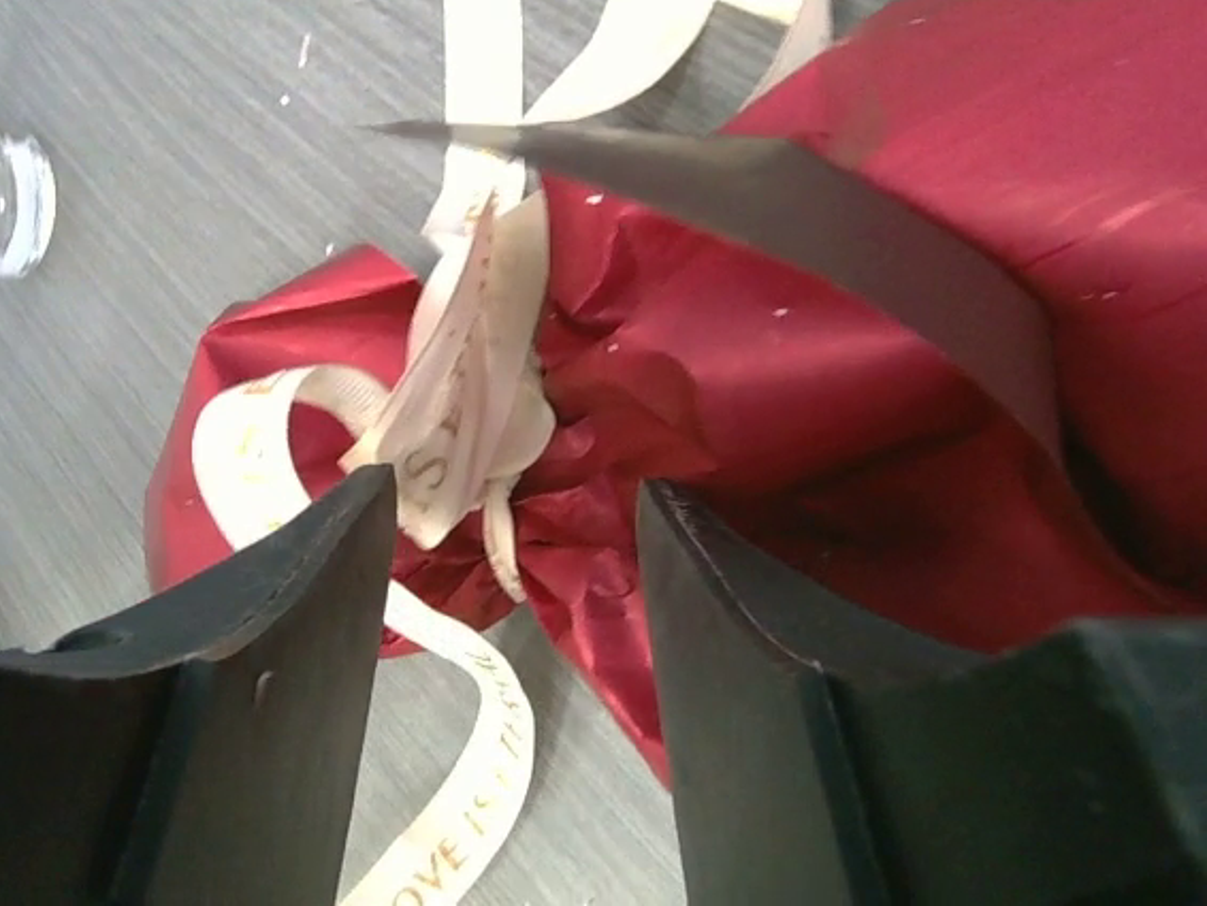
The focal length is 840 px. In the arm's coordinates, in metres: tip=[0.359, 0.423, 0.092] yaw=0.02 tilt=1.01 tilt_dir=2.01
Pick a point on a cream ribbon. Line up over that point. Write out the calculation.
Cream ribbon: pixel (465, 421)
Going straight down, the gripper lands at: (584, 482)
Offset right in the picture ≈ -0.014 m
Offset up in the picture ≈ 0.012 m
Picture right, in the arm's axes = (cos(yaw), sin(yaw)) = (cos(0.02), sin(0.02)) = (1.000, 0.020)
Picture up, in the arm's axes = (-sin(yaw), cos(yaw)) = (-0.020, 1.000)
Move = offset right · picture right + offset up · picture up = -0.014 · (1.000, 0.020) + 0.012 · (-0.020, 1.000) = (-0.014, 0.012) m
Goal = tip + move = (0.359, 0.423) + (-0.014, 0.012) = (0.345, 0.435) m
Distance to move = √((-0.014)² + 0.012²) = 0.018 m
Lined up already (within 0.02 m)? 0.018 < 0.02, so yes
